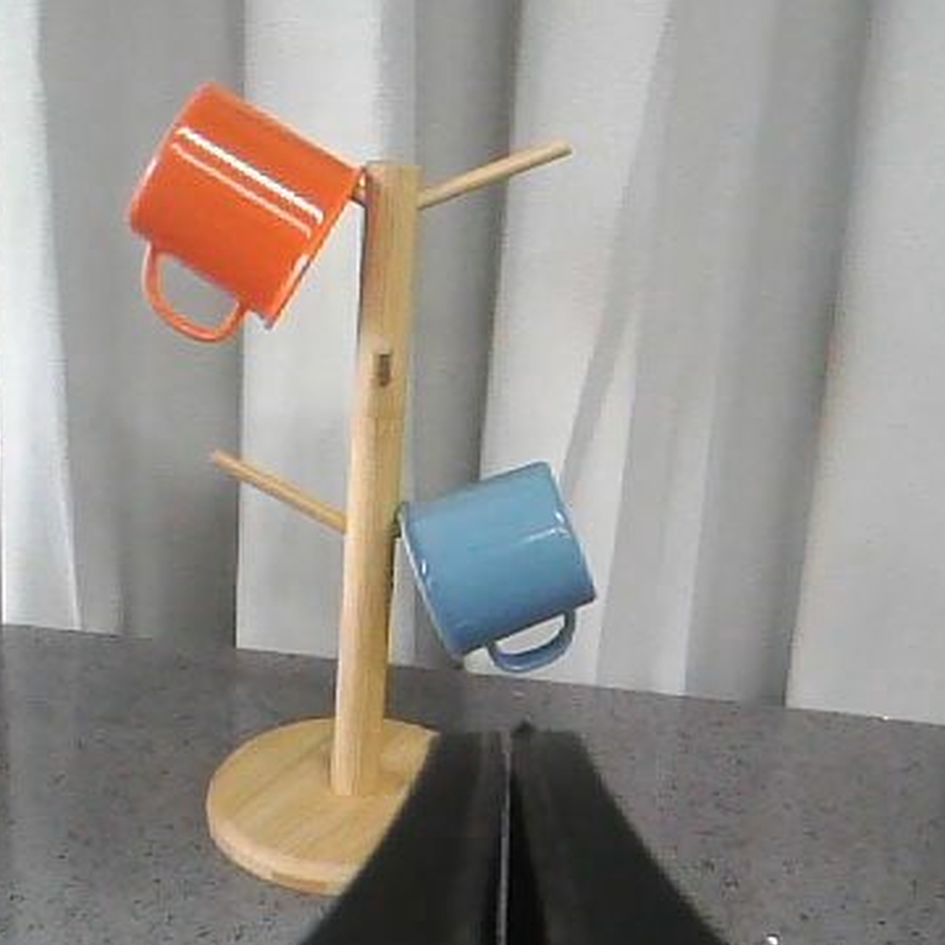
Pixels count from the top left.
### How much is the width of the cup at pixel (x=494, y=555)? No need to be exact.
7 cm

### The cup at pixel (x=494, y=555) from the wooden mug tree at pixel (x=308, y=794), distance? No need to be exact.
15 cm

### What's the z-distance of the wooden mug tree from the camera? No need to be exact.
59 cm

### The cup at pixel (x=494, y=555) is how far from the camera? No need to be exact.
53 cm

